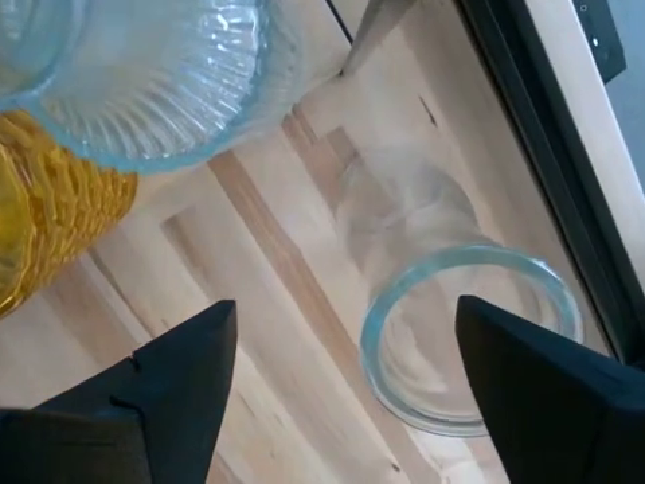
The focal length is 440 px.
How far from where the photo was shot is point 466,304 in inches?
3.94

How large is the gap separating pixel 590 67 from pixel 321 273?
16.2cm

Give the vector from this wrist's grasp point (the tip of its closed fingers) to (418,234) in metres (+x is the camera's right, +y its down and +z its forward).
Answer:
(0.043, -0.022, 0.119)

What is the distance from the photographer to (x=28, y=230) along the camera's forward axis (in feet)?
0.370

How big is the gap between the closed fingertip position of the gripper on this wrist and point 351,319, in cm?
14.6

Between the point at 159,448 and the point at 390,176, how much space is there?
186 millimetres

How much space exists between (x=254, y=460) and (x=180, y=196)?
0.182m

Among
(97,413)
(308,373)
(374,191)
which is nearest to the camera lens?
(97,413)

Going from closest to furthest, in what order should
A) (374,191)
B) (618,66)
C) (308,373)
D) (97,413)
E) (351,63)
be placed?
(97,413) → (351,63) → (374,191) → (308,373) → (618,66)

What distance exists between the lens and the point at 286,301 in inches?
9.87

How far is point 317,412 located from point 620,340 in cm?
17.3

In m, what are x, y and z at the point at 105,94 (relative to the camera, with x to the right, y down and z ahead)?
(-0.035, -0.024, 0.069)

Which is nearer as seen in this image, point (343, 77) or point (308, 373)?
point (343, 77)

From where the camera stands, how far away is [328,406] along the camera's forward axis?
27.2 cm

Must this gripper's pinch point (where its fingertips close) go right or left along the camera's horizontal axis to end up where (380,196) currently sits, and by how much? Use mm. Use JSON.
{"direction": "right", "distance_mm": 24}

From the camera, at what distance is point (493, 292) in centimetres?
22.6

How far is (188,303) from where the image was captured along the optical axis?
0.254 meters

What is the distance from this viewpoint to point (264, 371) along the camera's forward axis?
0.266 m

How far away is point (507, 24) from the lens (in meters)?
0.191

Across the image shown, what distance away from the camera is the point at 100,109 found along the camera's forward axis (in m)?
0.076

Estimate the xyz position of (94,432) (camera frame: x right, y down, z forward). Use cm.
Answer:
(-2.4, 2.0, 4.4)

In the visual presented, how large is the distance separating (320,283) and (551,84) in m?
0.148

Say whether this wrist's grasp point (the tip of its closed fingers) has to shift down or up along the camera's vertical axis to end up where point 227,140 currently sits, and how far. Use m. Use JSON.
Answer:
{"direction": "up", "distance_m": 0.040}

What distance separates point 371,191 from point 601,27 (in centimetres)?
47.0

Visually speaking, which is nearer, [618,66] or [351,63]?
[351,63]

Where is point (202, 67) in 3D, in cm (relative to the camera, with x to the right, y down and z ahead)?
(-2.1, -3.0, 7.4)

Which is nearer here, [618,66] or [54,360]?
[54,360]
